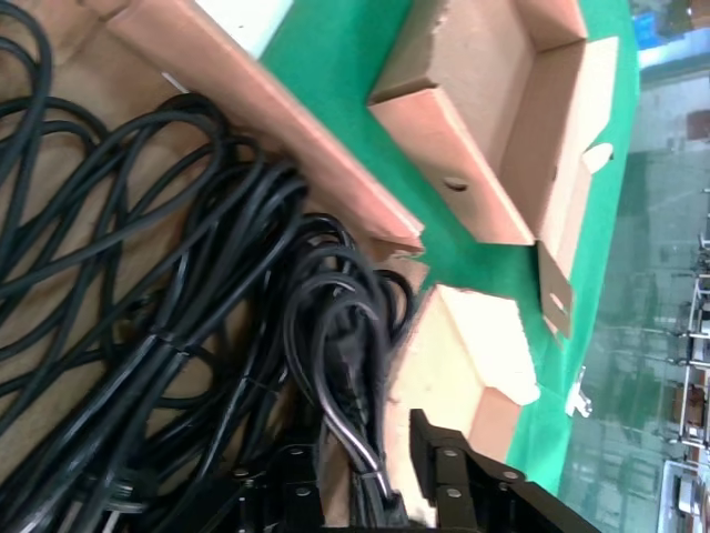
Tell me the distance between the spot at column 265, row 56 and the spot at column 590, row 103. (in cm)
42
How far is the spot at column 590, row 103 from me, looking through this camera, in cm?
50
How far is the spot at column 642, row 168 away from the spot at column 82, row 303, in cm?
426
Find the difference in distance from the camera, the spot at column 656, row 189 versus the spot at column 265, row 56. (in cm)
349
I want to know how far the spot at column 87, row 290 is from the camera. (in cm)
17
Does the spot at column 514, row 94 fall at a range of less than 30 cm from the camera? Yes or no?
No.
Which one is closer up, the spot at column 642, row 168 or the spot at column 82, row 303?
spot at column 82, row 303
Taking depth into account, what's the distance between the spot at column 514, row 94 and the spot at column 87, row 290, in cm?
41
